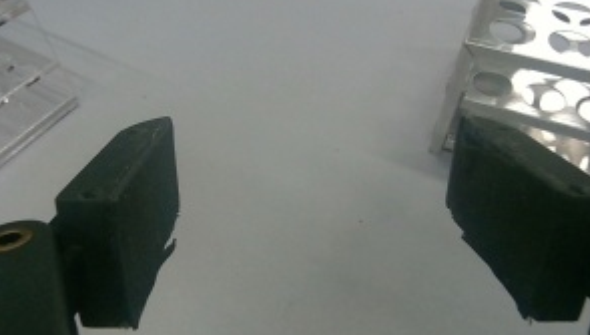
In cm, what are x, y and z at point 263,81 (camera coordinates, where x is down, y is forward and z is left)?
(-5.6, 28.2, 2.0)

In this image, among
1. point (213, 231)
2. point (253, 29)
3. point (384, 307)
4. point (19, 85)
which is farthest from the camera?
point (253, 29)

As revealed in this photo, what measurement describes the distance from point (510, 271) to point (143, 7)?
33.7 centimetres

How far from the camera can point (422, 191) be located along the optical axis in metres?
0.23

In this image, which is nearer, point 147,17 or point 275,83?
point 275,83

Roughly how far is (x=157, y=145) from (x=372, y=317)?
133 millimetres

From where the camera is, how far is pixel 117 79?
0.934 ft

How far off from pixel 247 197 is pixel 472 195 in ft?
0.48

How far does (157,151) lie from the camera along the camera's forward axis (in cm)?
8.8

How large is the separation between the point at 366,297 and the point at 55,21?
310 mm

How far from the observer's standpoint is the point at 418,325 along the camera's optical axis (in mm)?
184

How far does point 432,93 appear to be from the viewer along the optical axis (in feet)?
0.89

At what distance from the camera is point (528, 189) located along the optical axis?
0.08 metres

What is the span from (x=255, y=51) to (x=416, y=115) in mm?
119

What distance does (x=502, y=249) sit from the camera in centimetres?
8.6

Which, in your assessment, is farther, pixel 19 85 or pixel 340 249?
pixel 19 85

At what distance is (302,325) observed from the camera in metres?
0.18

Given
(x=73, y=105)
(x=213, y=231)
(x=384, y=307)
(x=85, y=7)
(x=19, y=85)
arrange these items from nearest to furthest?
1. (x=384, y=307)
2. (x=213, y=231)
3. (x=19, y=85)
4. (x=73, y=105)
5. (x=85, y=7)

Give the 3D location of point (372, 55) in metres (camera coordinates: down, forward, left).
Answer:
(-0.077, 0.297, -0.053)

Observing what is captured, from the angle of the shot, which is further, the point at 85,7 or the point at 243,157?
the point at 85,7

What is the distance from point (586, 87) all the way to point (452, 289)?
0.338ft

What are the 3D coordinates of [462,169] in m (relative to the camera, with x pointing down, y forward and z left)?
(0.000, 0.097, -0.037)

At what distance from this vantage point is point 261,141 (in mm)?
249
